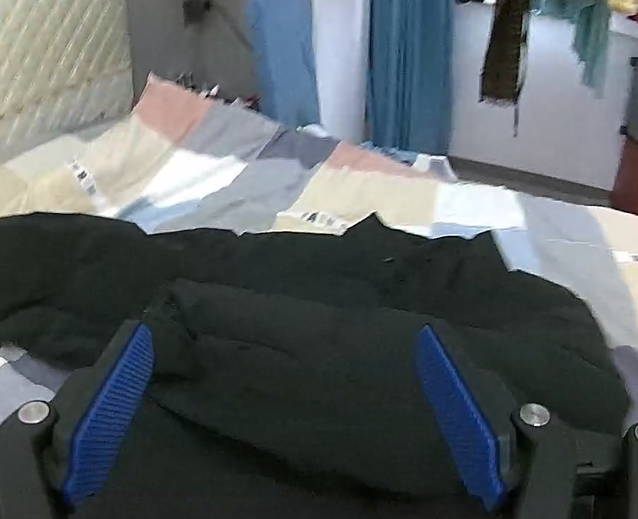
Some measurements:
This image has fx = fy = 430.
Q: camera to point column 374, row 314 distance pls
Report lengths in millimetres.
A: 355 millimetres or so.
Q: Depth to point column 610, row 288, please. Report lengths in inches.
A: Its depth is about 20.5 inches.
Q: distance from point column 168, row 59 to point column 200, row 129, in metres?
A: Just about 0.561 metres.
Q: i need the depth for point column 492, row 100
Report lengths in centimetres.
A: The camera is 122.6 centimetres from point column 492, row 100.
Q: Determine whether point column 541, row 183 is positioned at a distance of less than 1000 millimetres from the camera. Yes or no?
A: No.
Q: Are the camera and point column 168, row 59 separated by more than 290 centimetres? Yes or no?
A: No.
